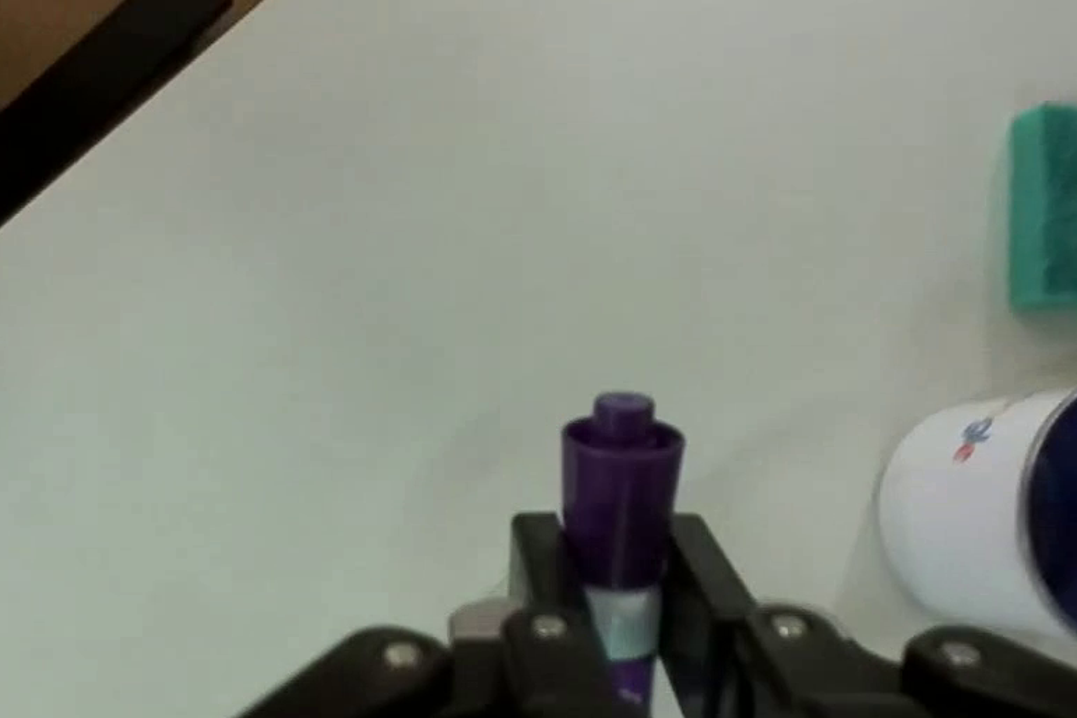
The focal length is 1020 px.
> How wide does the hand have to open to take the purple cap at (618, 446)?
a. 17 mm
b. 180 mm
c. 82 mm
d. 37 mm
a
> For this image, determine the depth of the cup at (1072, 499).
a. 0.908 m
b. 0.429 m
b
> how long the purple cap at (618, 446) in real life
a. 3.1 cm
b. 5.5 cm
a
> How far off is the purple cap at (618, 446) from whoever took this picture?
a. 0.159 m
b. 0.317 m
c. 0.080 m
a
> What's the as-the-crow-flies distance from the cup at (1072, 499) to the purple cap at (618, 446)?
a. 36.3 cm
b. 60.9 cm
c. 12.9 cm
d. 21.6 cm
a
